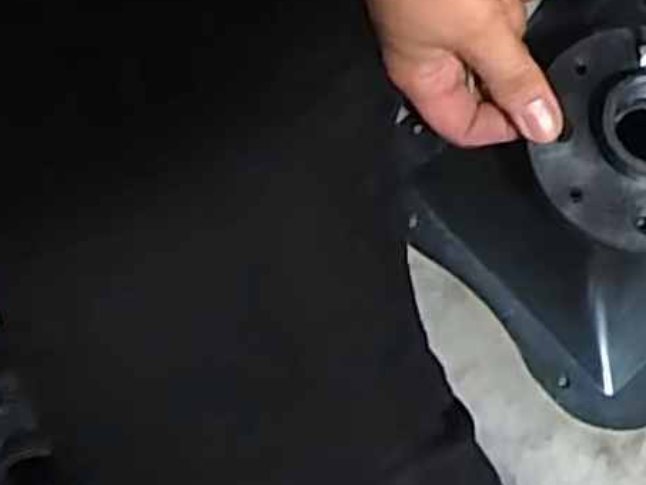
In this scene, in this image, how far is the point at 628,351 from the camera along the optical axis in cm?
39.5

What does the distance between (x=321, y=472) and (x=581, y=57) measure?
0.20 meters

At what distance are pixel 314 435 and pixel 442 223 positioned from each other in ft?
0.48

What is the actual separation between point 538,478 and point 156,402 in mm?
173

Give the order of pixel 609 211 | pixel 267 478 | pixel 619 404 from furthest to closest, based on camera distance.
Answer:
pixel 619 404, pixel 609 211, pixel 267 478

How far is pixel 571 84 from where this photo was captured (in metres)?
0.36

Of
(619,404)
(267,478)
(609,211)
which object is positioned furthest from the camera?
(619,404)

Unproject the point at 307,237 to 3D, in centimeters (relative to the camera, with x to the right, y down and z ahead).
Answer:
(-0.5, -0.2, 32.1)

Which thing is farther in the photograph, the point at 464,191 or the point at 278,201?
the point at 464,191

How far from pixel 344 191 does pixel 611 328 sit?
155 millimetres

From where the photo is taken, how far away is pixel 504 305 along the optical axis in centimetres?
41.3

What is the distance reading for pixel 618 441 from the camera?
39.5cm

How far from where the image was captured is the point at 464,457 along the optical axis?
33.8cm

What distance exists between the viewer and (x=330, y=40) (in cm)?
32.7

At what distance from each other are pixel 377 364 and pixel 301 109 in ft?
0.31

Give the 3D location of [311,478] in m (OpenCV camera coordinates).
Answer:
(-0.003, 0.079, 0.306)

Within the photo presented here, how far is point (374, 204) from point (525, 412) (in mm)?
139

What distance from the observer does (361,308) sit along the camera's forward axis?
12.43 inches

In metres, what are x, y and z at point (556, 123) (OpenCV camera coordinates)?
(0.094, -0.048, 0.350)

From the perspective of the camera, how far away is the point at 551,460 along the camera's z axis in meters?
0.39

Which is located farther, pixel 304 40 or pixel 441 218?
pixel 441 218

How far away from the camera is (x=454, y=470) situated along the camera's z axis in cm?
33.1
